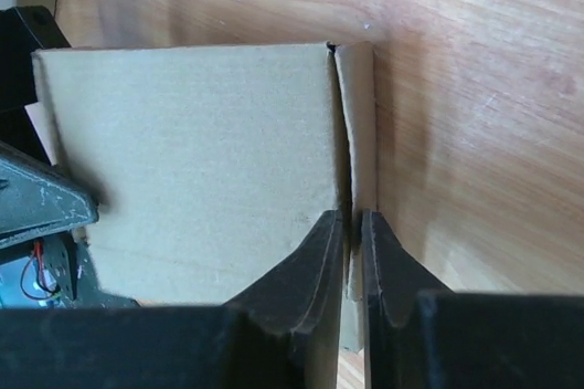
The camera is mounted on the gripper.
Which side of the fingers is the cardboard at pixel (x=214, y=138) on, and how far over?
Left 40 mm.
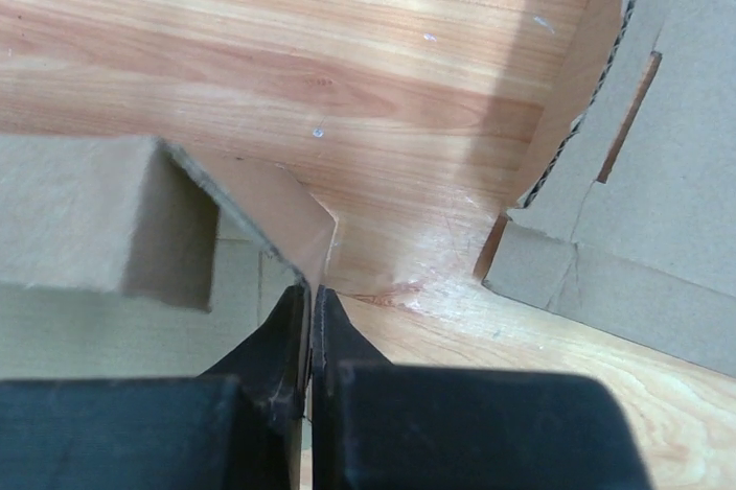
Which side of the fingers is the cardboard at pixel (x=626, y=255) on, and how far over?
Right 107 mm.
